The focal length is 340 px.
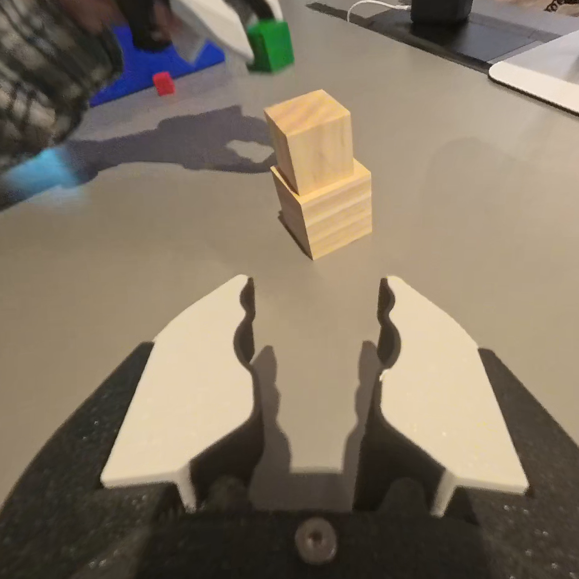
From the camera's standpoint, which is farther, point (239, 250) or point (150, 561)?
point (239, 250)

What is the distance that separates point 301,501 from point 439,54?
514 millimetres

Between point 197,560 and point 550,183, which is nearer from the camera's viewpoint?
point 197,560

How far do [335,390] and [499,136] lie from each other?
0.904 ft

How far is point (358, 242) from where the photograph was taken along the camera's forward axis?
0.252 m

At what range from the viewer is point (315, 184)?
213mm

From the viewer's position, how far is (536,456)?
0.197 feet

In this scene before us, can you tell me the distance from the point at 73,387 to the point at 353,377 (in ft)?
0.574

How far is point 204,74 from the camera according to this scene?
1.735ft

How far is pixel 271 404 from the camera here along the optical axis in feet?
0.619

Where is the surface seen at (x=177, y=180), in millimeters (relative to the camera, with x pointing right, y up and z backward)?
(-109, 107, -357)

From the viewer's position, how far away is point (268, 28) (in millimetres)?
233

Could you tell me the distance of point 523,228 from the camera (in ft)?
0.746

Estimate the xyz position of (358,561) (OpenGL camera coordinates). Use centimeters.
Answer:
(1.0, -3.7, -4.5)

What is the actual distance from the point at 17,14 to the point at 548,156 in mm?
415

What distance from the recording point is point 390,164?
0.304 m

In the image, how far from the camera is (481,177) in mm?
268

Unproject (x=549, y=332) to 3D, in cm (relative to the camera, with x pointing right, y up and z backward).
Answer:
(14.5, -2.4, -17.8)

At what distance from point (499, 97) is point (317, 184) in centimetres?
26.2

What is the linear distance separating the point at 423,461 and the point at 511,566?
0.020 metres
